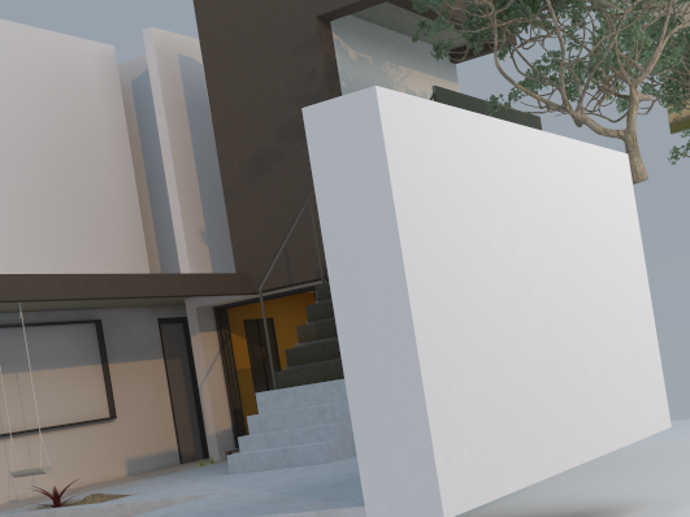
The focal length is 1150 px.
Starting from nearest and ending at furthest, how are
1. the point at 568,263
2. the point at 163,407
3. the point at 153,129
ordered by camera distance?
1. the point at 568,263
2. the point at 163,407
3. the point at 153,129

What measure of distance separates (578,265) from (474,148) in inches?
65.0

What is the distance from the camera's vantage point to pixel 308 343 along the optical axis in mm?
12140

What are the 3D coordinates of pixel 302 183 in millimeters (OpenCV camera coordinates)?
(-509, -888, 13979)

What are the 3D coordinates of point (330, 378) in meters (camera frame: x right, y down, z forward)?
(-0.14, 1.20, 11.41)

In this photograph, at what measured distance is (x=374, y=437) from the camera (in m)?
6.25

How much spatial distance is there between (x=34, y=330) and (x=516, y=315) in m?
8.23

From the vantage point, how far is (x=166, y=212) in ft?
54.4

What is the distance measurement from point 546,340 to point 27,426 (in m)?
7.93

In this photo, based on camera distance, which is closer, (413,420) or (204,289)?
(413,420)

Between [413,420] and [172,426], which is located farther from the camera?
[172,426]

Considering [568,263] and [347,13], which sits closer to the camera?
[568,263]

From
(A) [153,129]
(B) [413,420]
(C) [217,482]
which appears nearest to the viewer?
(B) [413,420]

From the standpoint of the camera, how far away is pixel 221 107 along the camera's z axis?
48.0 ft

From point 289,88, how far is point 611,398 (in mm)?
6935

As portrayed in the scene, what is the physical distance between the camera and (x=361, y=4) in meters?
13.7

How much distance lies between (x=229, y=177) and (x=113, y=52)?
296 cm

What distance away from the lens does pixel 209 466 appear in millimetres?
12725

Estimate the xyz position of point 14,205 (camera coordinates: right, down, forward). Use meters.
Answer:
(-3.96, -0.62, 14.11)

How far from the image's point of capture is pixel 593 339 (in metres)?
8.35

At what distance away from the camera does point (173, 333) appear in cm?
1610

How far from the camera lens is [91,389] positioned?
14.5 m

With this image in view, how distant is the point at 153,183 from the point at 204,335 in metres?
2.67
